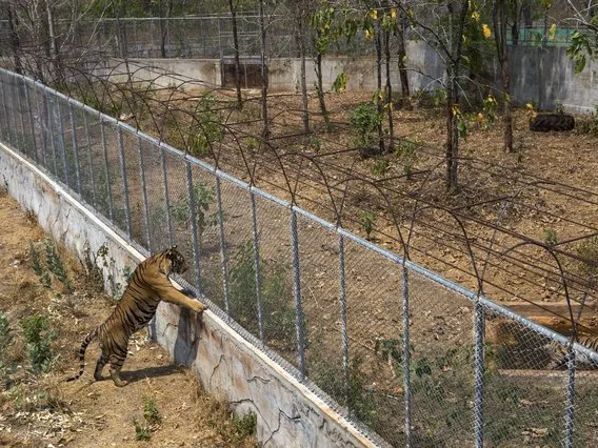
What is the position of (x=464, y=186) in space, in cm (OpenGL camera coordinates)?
(262, 59, -1356)

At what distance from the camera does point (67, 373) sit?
29.6 ft

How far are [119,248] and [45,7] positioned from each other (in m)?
10.9

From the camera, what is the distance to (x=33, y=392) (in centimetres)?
841

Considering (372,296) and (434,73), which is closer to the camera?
(372,296)

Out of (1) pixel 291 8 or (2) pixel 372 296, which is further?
(1) pixel 291 8

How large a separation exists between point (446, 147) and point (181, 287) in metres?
6.72

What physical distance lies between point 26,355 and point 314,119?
12.4 metres

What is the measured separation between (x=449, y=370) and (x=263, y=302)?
238 cm

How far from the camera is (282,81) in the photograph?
25566 millimetres

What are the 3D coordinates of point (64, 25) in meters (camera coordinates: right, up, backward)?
(-7.49, 6.34, -27.53)

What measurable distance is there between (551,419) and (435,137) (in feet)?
43.8

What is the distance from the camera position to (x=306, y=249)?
9.17 metres

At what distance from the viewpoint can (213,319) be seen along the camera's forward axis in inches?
324

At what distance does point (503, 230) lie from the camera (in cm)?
533

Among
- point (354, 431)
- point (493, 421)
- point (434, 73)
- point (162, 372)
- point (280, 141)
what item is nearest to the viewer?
point (493, 421)

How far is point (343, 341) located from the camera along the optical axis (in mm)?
6233

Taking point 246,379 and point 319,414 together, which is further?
point 246,379

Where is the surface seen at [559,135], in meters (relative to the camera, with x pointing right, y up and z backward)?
(5.32, 1.82, -17.53)

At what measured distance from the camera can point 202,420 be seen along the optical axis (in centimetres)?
792

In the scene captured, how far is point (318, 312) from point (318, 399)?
2.39ft

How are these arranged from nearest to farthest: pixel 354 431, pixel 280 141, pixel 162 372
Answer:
pixel 354 431
pixel 162 372
pixel 280 141

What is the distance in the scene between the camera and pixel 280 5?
21456 mm
